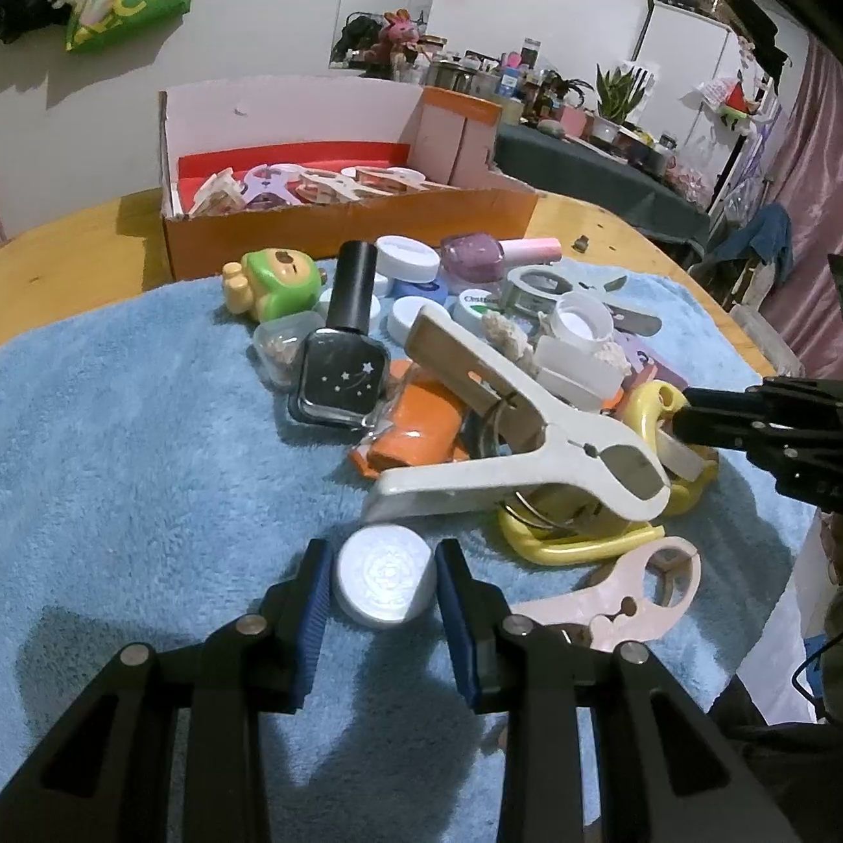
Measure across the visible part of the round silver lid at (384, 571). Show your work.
True size ≈ 3.1 cm
Opposite edges: (384, 524), (384, 629)
Apparent size = 629 - 524 = 105 px
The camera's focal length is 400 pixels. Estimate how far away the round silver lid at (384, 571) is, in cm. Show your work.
Depth = focal length · true size / apparent size = 400 · 3.1 / 105 = 11.8 cm
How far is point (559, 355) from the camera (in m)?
0.15
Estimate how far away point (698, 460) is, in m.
0.15
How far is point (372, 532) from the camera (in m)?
0.12
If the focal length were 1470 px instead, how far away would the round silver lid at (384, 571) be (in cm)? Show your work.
Depth = focal length · true size / apparent size = 1470 · 3.1 / 105 = 43.4 cm
